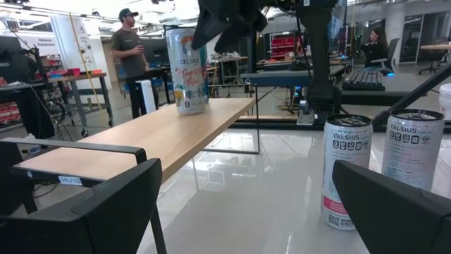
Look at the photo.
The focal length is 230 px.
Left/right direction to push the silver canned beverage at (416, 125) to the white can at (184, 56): left.
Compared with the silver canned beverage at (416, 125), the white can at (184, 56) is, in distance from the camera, farther.
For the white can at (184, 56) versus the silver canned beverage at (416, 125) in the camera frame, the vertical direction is up.
